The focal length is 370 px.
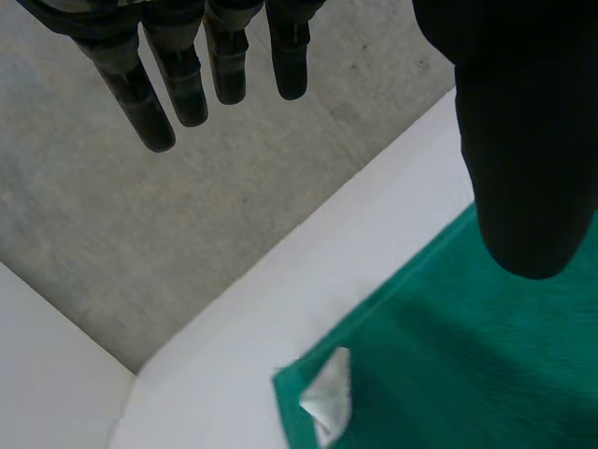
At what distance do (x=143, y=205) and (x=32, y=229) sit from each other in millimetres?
179

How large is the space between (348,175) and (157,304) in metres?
0.42

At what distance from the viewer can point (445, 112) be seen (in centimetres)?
61.1

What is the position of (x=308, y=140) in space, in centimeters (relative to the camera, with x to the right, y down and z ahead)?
(1.6, -15.8, 66.8)

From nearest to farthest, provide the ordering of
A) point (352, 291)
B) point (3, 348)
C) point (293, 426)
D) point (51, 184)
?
point (293, 426), point (352, 291), point (3, 348), point (51, 184)

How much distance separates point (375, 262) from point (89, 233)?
1.634ft

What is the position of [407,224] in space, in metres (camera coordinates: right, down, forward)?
(0.113, -0.004, 0.383)

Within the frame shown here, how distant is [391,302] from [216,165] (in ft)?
1.46

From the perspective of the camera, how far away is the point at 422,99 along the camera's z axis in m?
0.70

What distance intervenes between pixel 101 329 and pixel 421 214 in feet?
1.90

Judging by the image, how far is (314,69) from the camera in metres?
0.65

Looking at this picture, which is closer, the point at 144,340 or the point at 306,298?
the point at 306,298

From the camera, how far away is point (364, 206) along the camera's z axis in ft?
1.69

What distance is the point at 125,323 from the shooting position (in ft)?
2.14

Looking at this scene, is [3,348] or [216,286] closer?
[3,348]

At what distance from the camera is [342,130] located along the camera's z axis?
0.68m

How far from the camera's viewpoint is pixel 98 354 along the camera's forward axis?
61.1 centimetres

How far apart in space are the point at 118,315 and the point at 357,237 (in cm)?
46.3

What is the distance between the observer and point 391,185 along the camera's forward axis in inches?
20.04

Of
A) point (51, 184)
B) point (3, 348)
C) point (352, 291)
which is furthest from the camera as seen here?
point (51, 184)

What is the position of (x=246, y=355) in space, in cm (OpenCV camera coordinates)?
(-5.9, 14.1, 40.3)

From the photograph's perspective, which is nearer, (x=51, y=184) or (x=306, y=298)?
(x=306, y=298)

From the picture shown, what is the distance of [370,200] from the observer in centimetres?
51.8
